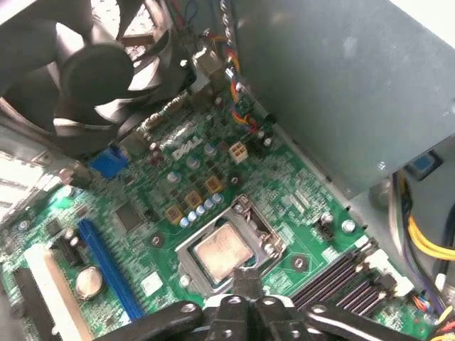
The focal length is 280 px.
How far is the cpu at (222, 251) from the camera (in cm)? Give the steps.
Actual size ≈ 3.4 cm
Edges: (203, 266), (241, 238)
Apparent size = √((241 - 203)² + (266 - 238)²) = 47 px
Distance from the camera = focal length × actual size / apparent size = 280 × 3.4 / 47 = 20.3 cm
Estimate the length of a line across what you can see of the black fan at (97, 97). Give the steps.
Actual size ≈ 7.5 cm
Edges: (97, 19), (97, 150)
Apparent size = 150 - 19 = 131 px
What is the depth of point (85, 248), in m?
0.219
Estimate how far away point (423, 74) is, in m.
0.084
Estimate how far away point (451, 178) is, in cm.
20.4
